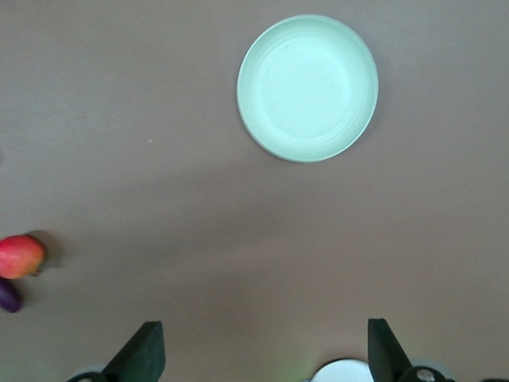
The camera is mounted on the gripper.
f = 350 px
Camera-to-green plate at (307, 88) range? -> The depth is 0.568 metres.
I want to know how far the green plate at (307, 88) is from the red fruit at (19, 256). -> It comes to 0.585 metres.
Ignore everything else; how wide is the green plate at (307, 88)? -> Probably around 0.227 metres.
